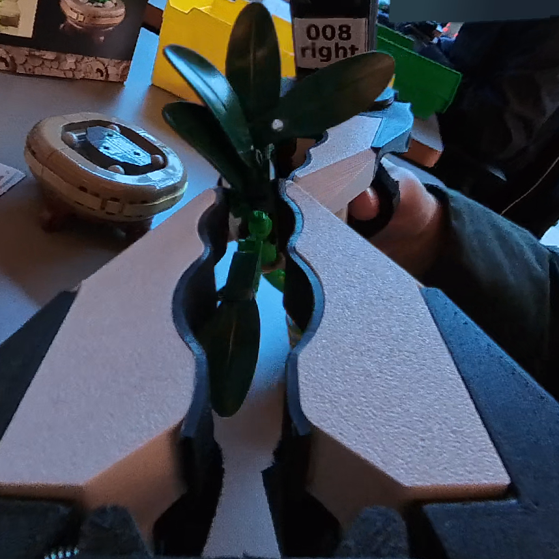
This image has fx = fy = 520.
Q: Find the real distance, not the image one, between pixel (501, 191) and pixel (53, 354). (Unit: mm) Leave out the unit.
A: 1276
Q: Compute the depth of pixel (53, 354) in camera coordinates. (Unit: mm) Leave out the unit.
A: 82
Q: need distance pixel (221, 477) to pixel (278, 129)
(Unit: mm) Leave out the unit.
A: 171
Q: Find the real distance, not the image one, between pixel (79, 395) and pixel (276, 281). (Unit: mm) Leave out the unit.
A: 126
Q: Is distance camera to pixel (79, 342) smaller than 40 millimeters?
A: no
